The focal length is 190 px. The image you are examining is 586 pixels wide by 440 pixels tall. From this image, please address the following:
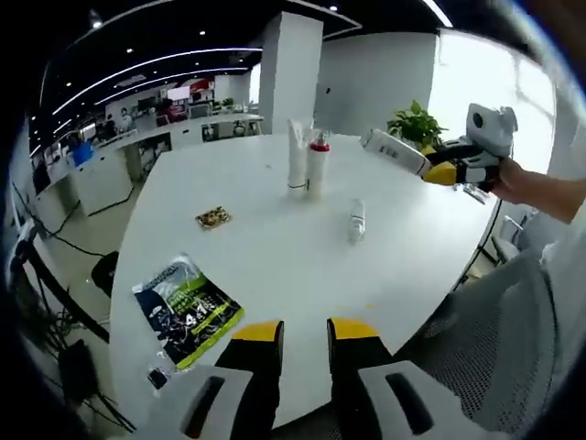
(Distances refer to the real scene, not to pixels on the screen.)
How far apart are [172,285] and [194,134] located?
7.259 feet

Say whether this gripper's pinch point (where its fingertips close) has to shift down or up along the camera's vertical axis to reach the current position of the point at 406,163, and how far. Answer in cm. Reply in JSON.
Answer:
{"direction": "up", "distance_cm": 13.1}

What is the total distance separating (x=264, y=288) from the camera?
251mm

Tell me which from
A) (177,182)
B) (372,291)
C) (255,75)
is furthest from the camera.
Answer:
(255,75)

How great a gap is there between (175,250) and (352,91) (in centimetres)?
332.3

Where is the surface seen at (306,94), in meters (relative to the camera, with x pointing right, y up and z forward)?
(0.054, 2.040, 2.374)

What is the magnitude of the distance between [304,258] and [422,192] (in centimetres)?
56.0

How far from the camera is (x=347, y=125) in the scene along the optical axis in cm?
281.0

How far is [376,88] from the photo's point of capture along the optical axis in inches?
83.84

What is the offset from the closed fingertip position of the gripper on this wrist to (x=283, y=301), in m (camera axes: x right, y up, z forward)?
(-0.022, -0.039, 0.114)

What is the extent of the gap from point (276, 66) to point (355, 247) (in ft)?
9.082

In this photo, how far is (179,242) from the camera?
299 millimetres

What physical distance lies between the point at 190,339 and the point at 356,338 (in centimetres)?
19.7

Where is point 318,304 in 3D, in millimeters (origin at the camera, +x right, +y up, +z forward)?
(20, -95, 238)

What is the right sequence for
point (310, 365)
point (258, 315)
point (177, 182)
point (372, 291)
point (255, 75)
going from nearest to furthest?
point (310, 365) → point (258, 315) → point (372, 291) → point (177, 182) → point (255, 75)

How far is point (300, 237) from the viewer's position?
34.2cm

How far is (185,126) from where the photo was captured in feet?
6.041

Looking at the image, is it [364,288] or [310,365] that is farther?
[364,288]

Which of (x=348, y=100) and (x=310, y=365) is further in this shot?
(x=348, y=100)

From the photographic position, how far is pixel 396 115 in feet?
3.114

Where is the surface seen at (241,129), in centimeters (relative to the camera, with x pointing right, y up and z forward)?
(-144.8, 239.9, 395.7)

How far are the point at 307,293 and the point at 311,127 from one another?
0.324m

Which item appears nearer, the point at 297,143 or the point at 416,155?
the point at 416,155

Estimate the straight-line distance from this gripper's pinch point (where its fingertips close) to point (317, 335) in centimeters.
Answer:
10.8

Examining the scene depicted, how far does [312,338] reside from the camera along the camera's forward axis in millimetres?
200

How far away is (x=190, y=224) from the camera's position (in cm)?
34.4

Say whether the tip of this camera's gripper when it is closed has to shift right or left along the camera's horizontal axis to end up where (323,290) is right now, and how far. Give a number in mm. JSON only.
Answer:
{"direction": "right", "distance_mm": 32}
